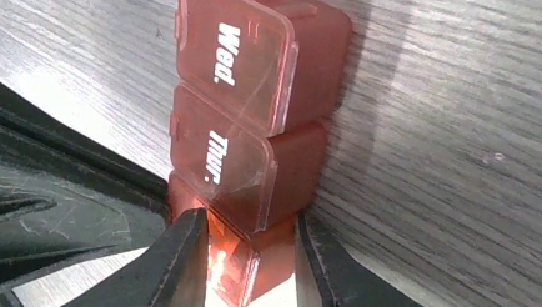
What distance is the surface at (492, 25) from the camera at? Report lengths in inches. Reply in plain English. Looks like 4.0 inches.
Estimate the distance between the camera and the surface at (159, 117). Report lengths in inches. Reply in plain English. Roughly 7.8 inches.
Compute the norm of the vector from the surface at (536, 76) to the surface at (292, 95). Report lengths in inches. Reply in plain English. About 1.8 inches apart.
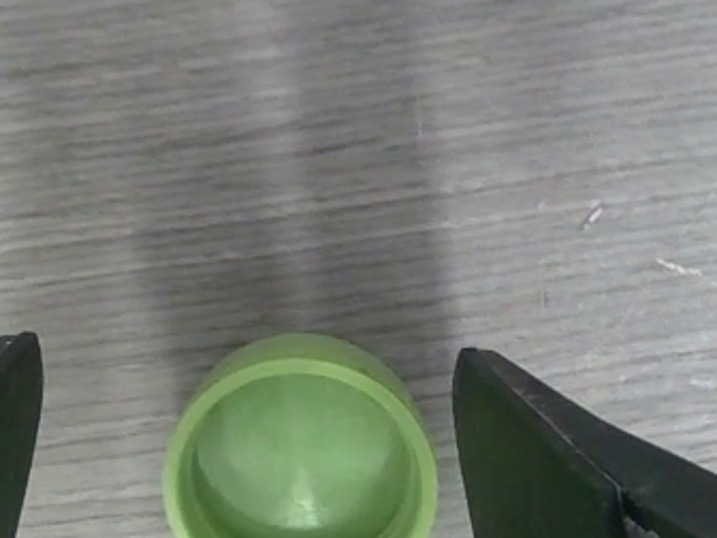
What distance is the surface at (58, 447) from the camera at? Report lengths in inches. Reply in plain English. Looks like 7.1 inches.
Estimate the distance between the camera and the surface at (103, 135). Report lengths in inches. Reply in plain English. Roughly 6.7 inches.
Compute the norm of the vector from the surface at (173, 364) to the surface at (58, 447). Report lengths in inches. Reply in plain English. About 1.2 inches apart.
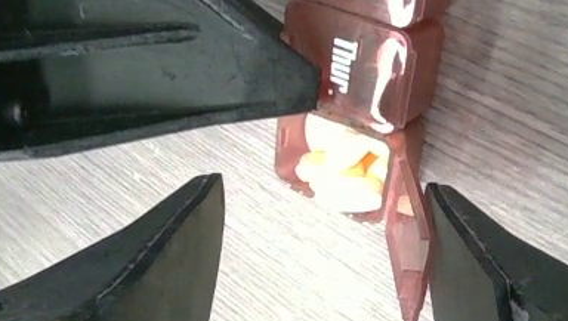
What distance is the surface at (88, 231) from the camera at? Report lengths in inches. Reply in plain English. Looks like 13.1 inches.
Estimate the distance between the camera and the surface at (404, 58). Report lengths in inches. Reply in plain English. Roughly 6.0 inches.
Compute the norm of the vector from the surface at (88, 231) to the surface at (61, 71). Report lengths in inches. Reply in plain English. About 7.7 inches apart.
